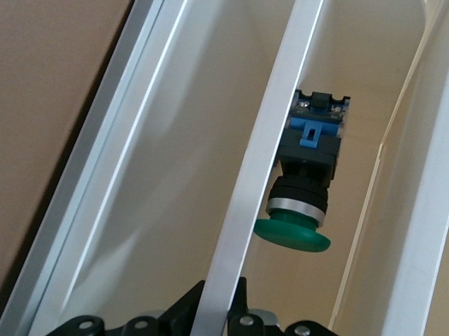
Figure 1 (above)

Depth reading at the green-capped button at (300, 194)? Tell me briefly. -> Roughly 0.152 m.
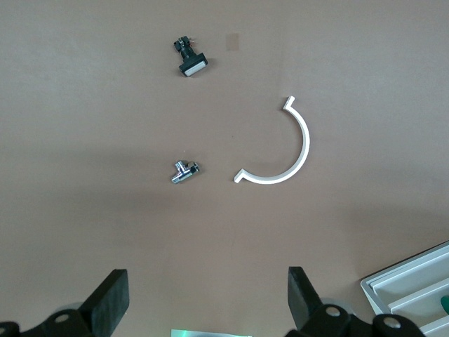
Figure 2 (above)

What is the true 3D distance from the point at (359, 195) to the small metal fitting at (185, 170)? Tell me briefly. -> About 0.356 m, straight-line.
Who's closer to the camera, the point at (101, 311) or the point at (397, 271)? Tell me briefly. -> It looks like the point at (101, 311) is nearer.
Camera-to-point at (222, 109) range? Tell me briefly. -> Approximately 0.523 m.
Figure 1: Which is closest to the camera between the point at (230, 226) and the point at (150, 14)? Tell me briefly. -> It looks like the point at (230, 226) is nearer.
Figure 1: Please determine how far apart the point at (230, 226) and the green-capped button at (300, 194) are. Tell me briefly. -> Around 0.041 m.
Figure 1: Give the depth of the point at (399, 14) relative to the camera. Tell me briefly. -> It's about 0.202 m away.
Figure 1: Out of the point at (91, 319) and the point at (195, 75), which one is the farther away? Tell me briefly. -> That would be the point at (195, 75).
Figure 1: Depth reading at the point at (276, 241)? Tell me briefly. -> Approximately 0.158 m.
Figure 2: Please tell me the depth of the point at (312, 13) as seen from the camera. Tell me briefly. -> Roughly 0.481 m from the viewpoint.
